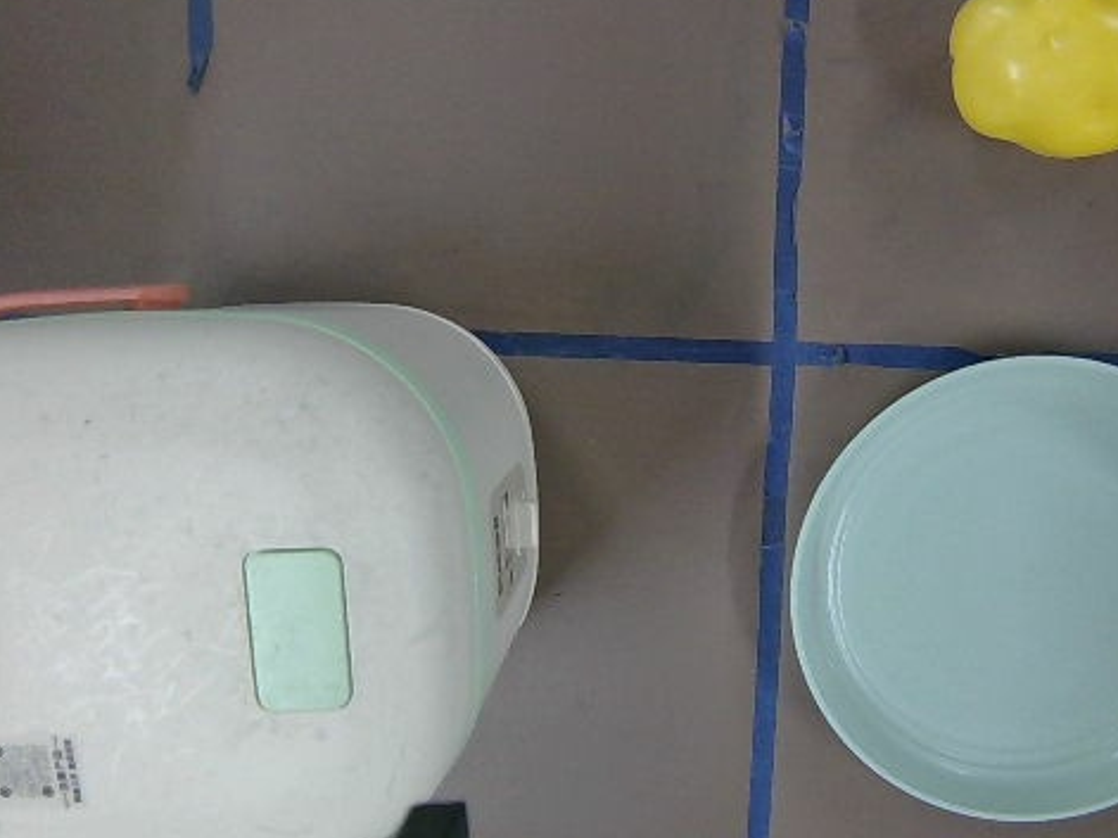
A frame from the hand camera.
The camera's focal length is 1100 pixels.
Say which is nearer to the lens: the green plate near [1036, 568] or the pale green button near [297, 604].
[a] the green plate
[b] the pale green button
[b] the pale green button

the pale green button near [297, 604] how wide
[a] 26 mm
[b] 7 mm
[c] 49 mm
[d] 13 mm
[a] 26 mm

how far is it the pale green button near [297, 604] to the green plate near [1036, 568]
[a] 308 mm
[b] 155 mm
[a] 308 mm

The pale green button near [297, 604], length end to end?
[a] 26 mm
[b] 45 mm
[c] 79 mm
[b] 45 mm

